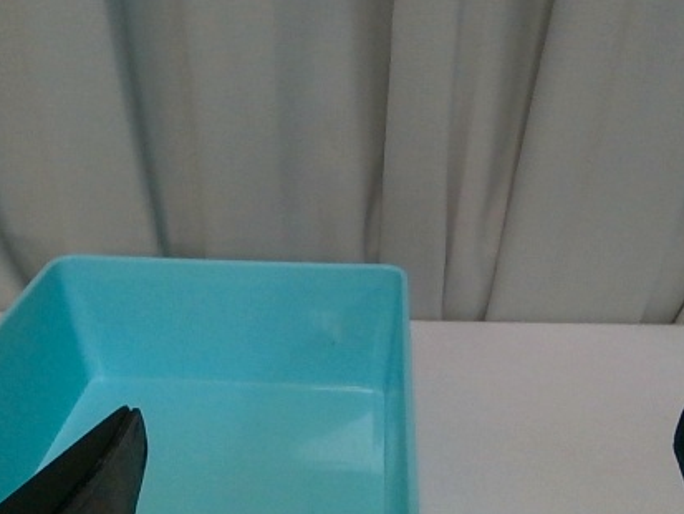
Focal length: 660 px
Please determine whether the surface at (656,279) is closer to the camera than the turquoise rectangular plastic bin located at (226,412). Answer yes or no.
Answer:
No
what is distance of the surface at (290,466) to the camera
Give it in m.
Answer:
Roughly 0.410 metres
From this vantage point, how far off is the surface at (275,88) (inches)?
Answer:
Roughly 17.5 inches
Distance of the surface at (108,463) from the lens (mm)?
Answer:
Roughly 84 millimetres
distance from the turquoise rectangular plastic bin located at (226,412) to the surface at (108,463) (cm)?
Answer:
Roughly 38.1 centimetres
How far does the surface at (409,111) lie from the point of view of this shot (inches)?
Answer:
Roughly 17.6 inches
